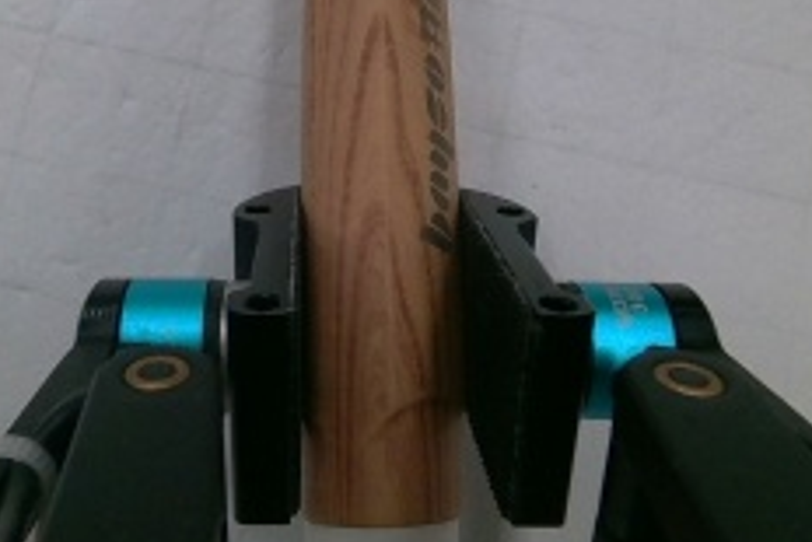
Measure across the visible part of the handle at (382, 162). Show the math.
Real span ≈ 1.6 cm
Endpoints: (306, 162), (453, 162)
Span in pixels = 453 - 306 = 147 px
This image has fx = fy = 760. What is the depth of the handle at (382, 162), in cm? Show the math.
Depth = focal length * real span / span in pixels = 760 * 1.6 / 147 = 8.3 cm
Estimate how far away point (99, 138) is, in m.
0.114
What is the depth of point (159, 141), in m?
0.114
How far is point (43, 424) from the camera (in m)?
0.066
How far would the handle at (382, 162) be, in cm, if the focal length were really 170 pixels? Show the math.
Depth = focal length * real span / span in pixels = 170 * 1.6 / 147 = 1.9 cm
